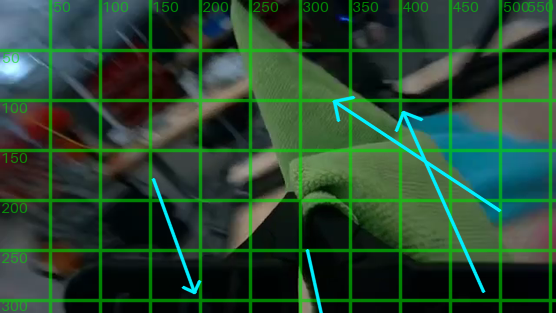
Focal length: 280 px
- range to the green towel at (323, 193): 3.9 in
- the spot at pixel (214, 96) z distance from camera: 81.9 in
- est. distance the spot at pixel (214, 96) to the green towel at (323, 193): 82.6 in
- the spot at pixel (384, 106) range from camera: 21.3 in
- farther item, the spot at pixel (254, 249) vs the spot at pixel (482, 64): the spot at pixel (482, 64)
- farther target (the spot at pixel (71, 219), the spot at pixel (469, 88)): the spot at pixel (71, 219)
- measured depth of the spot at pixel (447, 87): 20.5 in
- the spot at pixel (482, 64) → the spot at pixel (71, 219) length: 130.6 in
